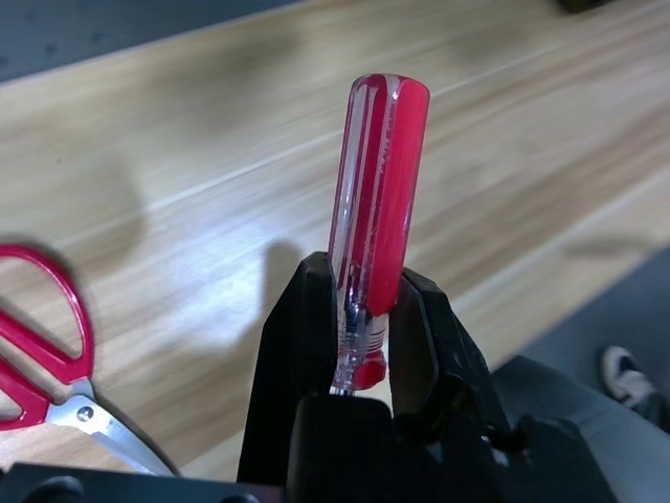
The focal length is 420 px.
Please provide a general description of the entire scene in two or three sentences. A black gripper holds a screwdriver with a red and clear handle above a light wooden surface. A pair of scissors with red handles lies on the left side of the view. A shoe is partly visible in the background at the right.
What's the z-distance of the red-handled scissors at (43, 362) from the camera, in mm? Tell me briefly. It's 215 millimeters away.
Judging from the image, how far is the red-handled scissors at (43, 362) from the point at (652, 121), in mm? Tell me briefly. Roughly 459 millimeters in a straight line.
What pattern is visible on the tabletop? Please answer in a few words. A light wood grain
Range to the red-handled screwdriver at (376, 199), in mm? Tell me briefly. That's 103 millimeters.
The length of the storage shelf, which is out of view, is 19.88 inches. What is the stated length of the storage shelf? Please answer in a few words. 19.88 inches
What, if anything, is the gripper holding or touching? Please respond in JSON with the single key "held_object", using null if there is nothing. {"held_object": "screwdriver with a red and clear handle"}
